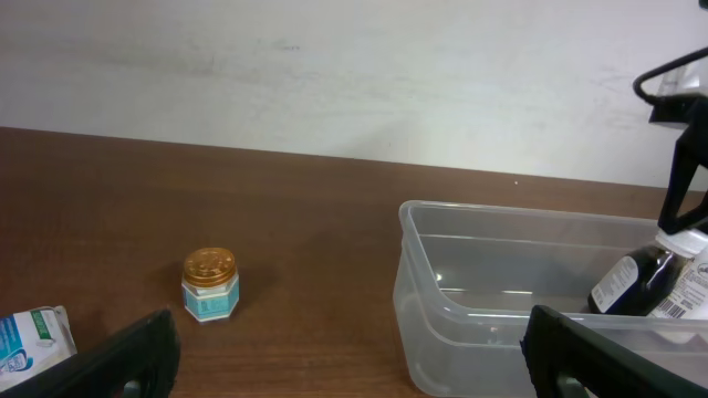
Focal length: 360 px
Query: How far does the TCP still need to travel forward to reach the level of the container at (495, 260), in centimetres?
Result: about 21.7 cm
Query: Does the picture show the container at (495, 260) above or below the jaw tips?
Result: above
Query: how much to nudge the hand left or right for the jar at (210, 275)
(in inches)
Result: 4.4 in left
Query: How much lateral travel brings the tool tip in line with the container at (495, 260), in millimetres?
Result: 136 mm right
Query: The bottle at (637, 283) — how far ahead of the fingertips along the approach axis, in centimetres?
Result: about 17.7 cm
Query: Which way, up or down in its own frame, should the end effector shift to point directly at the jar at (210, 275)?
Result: down
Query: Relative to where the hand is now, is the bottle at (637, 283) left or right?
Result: right
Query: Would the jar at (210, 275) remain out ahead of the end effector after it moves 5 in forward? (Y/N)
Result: Y
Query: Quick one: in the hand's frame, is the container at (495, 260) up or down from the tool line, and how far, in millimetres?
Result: 134 mm down
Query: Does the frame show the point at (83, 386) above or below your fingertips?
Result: below
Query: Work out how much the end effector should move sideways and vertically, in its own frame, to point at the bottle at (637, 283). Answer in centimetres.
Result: 24.8 cm right, 13.0 cm down
